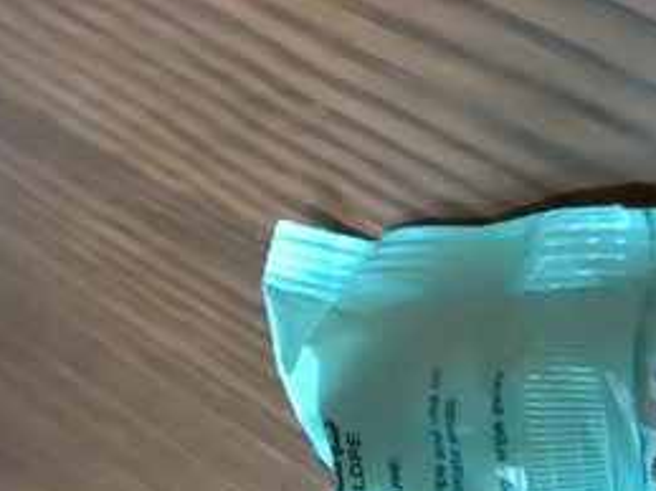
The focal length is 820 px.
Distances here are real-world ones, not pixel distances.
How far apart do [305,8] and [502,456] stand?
0.201ft

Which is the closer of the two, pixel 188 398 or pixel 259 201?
pixel 259 201

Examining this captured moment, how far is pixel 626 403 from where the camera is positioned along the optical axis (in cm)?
8.5

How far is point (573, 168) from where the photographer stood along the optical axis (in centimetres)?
9.5

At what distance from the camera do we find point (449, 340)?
3.67 inches

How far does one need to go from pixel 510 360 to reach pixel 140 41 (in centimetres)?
7.3

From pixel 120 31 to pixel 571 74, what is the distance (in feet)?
0.23

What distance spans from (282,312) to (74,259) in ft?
0.16

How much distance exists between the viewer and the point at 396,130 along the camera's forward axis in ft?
0.35

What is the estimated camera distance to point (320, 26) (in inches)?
4.24

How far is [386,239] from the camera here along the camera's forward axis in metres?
0.11

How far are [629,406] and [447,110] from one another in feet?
0.14

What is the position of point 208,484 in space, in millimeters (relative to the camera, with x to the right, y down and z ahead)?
(-22, 45, 155)

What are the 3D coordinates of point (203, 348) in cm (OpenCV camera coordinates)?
(-2.1, 1.8, 14.2)

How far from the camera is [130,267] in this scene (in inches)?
5.70

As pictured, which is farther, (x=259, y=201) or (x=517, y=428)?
(x=259, y=201)

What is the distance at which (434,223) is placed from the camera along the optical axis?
10.8 centimetres

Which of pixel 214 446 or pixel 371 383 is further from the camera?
pixel 214 446

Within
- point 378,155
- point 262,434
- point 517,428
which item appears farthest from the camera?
point 262,434

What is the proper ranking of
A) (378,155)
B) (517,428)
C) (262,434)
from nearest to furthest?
1. (517,428)
2. (378,155)
3. (262,434)

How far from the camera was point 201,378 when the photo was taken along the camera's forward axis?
0.474ft

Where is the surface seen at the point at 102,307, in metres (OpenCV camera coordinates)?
(-0.040, 0.011, 0.153)
